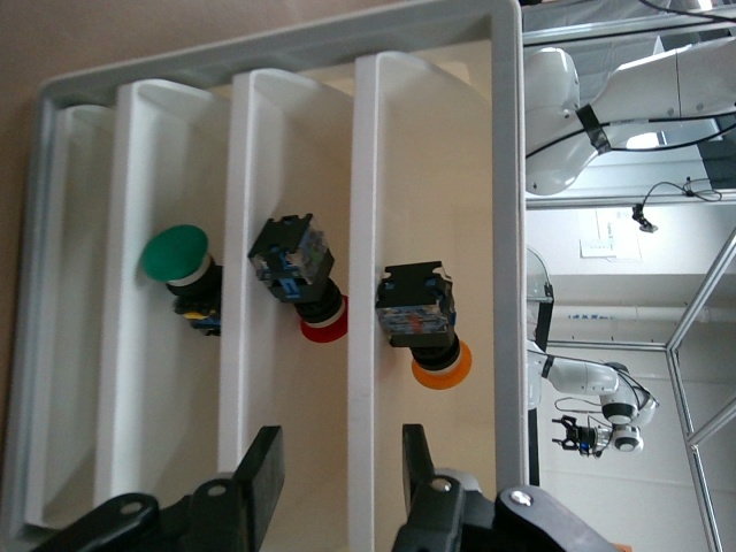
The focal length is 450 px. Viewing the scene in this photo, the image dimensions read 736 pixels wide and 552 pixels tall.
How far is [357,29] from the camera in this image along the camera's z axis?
0.698 feet

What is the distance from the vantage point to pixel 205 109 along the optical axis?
0.26m

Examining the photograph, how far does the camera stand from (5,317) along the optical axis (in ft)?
0.86

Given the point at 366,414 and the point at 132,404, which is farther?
the point at 132,404

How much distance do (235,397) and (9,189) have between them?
194 millimetres

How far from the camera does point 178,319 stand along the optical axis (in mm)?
277

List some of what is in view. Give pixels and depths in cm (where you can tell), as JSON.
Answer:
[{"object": "red-capped button", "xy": [301, 276], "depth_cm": 23.7}, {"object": "top drawer", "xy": [460, 174]}]

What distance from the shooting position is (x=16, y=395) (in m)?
0.26

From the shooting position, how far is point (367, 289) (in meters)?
0.20

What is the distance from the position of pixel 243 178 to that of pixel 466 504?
0.18 m

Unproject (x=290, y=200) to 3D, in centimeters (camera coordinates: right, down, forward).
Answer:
(-4.8, -4.8, 26.6)

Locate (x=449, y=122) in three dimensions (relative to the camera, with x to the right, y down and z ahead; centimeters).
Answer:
(4.5, -9.2, 25.8)

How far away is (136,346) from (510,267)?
0.665ft

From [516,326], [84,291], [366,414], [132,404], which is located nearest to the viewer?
[516,326]

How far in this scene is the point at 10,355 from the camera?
26.6 centimetres

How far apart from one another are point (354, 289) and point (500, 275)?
0.07 metres

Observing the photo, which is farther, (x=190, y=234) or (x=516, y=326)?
(x=190, y=234)

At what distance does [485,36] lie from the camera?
8.00 inches
